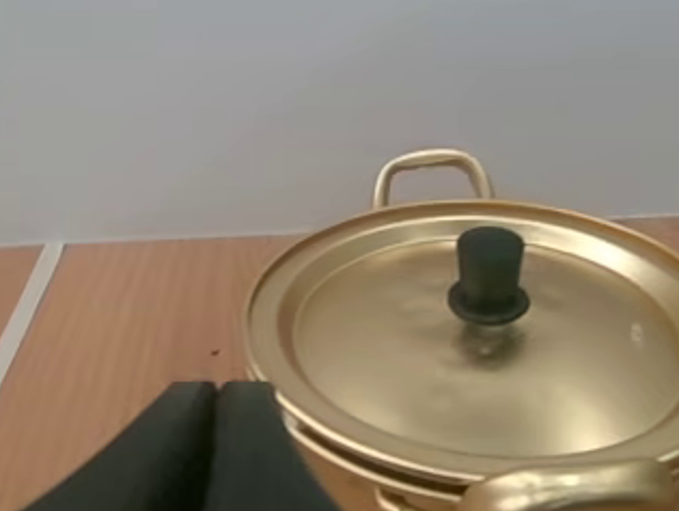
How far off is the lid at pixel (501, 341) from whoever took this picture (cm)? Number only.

27.9

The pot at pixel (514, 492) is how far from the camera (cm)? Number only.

20.6

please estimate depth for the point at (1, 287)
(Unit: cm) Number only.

46.0

